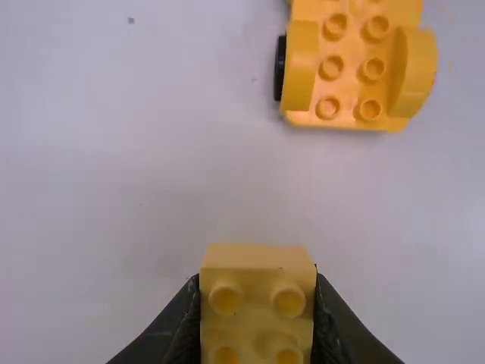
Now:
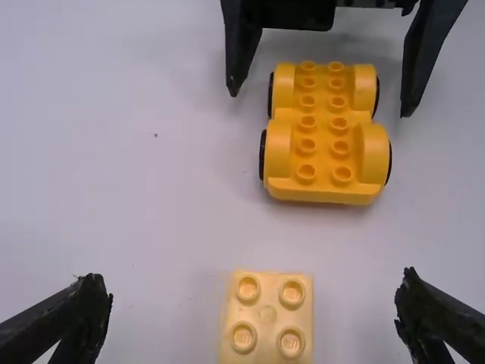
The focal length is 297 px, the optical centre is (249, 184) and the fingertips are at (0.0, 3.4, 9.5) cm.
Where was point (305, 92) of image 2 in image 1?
out of view
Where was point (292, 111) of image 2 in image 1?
[319, 3]
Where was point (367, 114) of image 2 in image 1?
[416, 12]
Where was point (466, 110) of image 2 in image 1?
out of view
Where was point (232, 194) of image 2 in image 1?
[242, 112]
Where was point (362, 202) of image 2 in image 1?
[385, 130]
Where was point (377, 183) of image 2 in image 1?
[409, 116]
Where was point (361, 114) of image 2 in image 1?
[408, 11]
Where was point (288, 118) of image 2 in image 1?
[314, 22]
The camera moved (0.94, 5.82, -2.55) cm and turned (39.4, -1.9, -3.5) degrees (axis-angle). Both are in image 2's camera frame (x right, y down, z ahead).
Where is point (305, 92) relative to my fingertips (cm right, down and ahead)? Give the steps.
Match in image 1: out of view, so can't triangulate
Depth ≈ 17.0 cm
Right of the camera = (x − centre x) × depth ÷ focal length = (305 − 249) × 17.0 ÷ 297 = 3.2 cm
Down from the camera = (y − centre y) × depth ÷ focal length = (92 − 184) × 17.0 ÷ 297 = -5.3 cm
Offset = (right, down, depth) − fingertips = (3.2, -5.3, 17.0) − (0.0, 3.4, 9.5) = (3.2, -8.7, 7.5) cm
Would the fingertips close on that exact spot? no
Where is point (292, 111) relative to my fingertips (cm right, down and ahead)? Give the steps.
Match in image 1: (319, 3)
Lens distortion: small
Without the rotation = (319, 3) rotated by (-39.4, 1.9, 3.5) degrees = (323, 230)
Disparity in y = 230 − 111 = 119 px
Pixels from centre = 230 − 184 = 46 px
Depth = (focal length × move down − pixels from centre × move ahead) ÷ disparity = (297 × 5.82 − 46 × (-2.55)) ÷ 119 = (1728.54 − (-117.3)) ÷ 119 = 1845.84 ÷ 119 = 15.5 cm
Right of the camera = (x − centre x) × depth ÷ focal length = (292 − 249) × 15.5 ÷ 297 = 2.2 cm
Down from the camera = (y − centre y) × depth ÷ focal length = (111 − 184) × 15.5 ÷ 297 = -3.8 cm
Offset = (right, down, depth) − fingertips = (2.2, -3.8, 15.5) − (0.0, 3.4, 9.5) = (2.2, -7.2, 6.0) cm
Would the fingertips close on that exact spot? no
